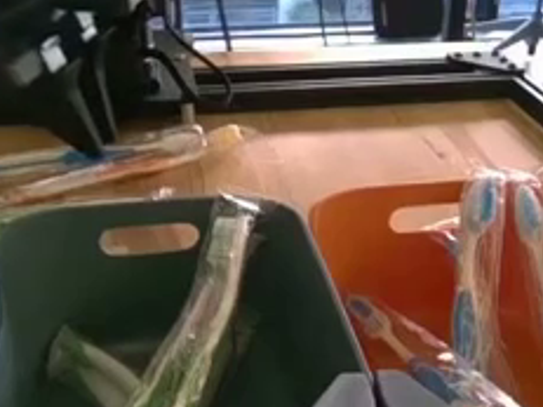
Question: Measure how far the spot at pixel <515, 69> and the spot at pixel <50, 3> are from each other.
A: 688 mm B: 1443 mm C: 475 mm D: 996 mm
Answer: C: 475 mm

Question: At what distance from the camera does the spot at pixel <391, 55> appear?
A: 817 mm B: 408 mm
Answer: A: 817 mm

Question: distance from camera to the spot at pixel <50, 3>?
A: 494 mm B: 975 mm
Answer: A: 494 mm

Question: Please report the distance between the lens and the spot at pixel <377, 8>.
A: 3279 mm B: 2157 mm
Answer: A: 3279 mm

Question: What's the difference between how far the spot at pixel <99, 83> is and how far the spot at pixel <182, 405> is from the camera?
A: 558 mm B: 259 mm
Answer: B: 259 mm

Question: Figure out whether the spot at pixel <515, 69> or the spot at pixel <59, 179> is nearer the camera.
A: the spot at pixel <59, 179> B: the spot at pixel <515, 69>
Answer: A: the spot at pixel <59, 179>

Question: If I drew a straight line from the spot at pixel <377, 8> to the spot at pixel <59, 179>, how long would it be?
A: 1286 mm B: 1927 mm C: 2888 mm D: 4330 mm
Answer: C: 2888 mm

